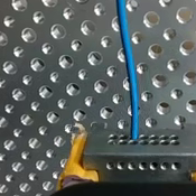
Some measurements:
(1) What's the distance from my viewpoint to the spot at pixel x=84, y=100? Roughly is fine.
Solution: 9 in
(2) Depth to the dark connector near x=144, y=151, please. Roughly is fine.
Solution: 5 in
(3) Does the spot at pixel x=5, y=102 lie beyond 20 in of the camera?
Solution: no
(4) I want to know how far the spot at pixel x=156, y=50 is from the camera. Roughly is fine.
Solution: 8 in
(5) hey which is further back, the spot at pixel x=75, y=98 or the spot at pixel x=195, y=42
Solution: the spot at pixel x=75, y=98
(6) How far is the spot at pixel x=183, y=64 from where the picture was taken? Roughly is fine.
Solution: 8 in
(7) The spot at pixel x=172, y=104 is how far from the dark connector near x=144, y=151? Roughly is fine.
Solution: 5 in
(8) What depth does the camera see the spot at pixel x=172, y=104 at? Roughly is fine.
Solution: 9 in
